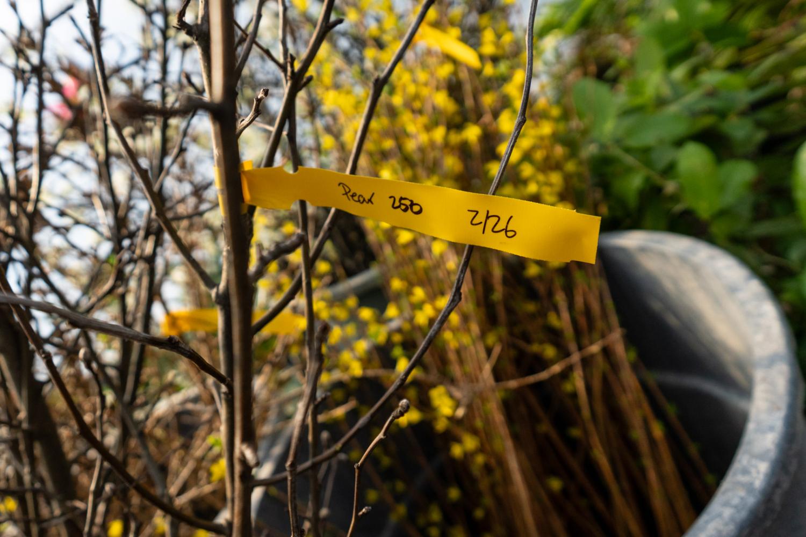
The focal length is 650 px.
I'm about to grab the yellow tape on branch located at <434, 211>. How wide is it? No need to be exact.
Close to 3 centimetres.
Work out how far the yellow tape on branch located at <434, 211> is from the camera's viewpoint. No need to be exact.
Somewhere near 36 centimetres.
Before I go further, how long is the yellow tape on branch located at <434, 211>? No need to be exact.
Maybe 20 centimetres.
